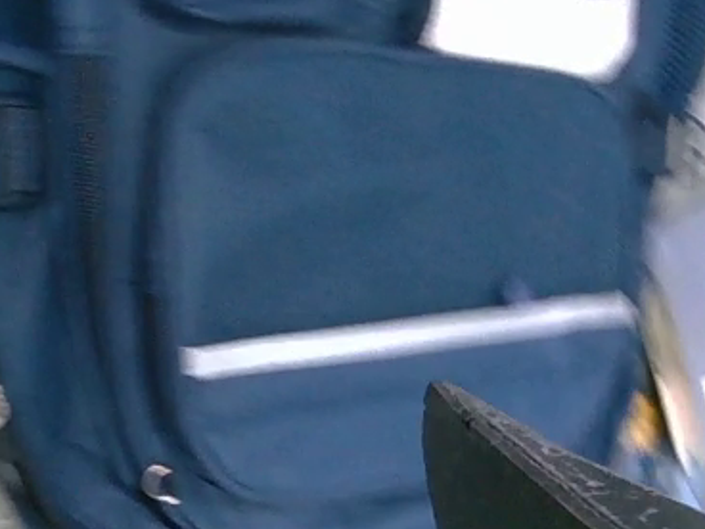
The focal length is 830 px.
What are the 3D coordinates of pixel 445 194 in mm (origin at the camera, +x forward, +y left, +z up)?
(317, -33, 25)

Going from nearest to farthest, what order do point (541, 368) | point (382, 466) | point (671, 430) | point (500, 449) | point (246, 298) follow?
1. point (500, 449)
2. point (246, 298)
3. point (382, 466)
4. point (541, 368)
5. point (671, 430)

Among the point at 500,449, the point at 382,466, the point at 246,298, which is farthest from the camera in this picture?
the point at 382,466

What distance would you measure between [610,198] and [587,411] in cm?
9.3

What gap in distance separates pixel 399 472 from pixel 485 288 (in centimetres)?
7.8

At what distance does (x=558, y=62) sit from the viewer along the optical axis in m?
0.364

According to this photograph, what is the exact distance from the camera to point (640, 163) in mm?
409

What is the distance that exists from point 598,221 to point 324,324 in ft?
0.509

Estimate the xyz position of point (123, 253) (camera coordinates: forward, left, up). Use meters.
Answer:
(0.243, 0.069, 0.003)

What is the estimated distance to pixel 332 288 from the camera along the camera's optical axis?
0.931 ft

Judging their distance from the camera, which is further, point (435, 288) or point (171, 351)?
point (435, 288)

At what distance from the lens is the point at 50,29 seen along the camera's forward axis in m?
0.224

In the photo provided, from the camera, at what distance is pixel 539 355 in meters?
0.350

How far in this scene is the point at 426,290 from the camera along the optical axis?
312 millimetres

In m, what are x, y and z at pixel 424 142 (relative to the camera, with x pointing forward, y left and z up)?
(0.308, -0.024, 0.044)

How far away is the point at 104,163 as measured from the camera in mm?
236

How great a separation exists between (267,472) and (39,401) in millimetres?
80

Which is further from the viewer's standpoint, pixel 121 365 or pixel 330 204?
pixel 330 204

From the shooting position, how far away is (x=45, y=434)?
0.236 metres

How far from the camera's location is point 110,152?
0.775 feet

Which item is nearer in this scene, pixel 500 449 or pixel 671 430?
pixel 500 449

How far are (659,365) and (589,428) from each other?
173 millimetres

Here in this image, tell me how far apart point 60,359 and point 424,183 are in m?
0.145
